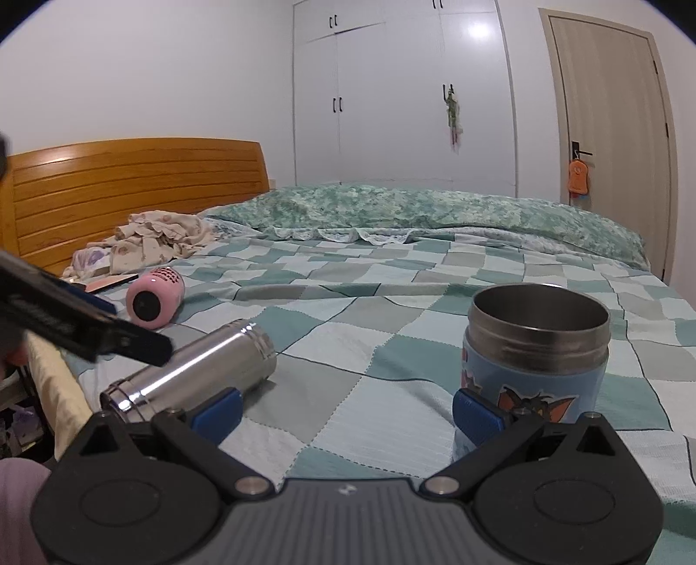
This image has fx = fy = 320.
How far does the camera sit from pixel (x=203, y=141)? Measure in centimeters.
Approximately 159.5cm.
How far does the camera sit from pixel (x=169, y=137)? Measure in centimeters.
Approximately 138.3cm.
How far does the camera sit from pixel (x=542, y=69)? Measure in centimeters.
Approximately 135.5cm.
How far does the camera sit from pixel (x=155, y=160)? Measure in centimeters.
Approximately 134.5cm.
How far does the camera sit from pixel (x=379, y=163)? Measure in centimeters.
Approximately 214.5cm.
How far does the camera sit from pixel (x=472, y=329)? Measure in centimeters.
Approximately 15.2cm.
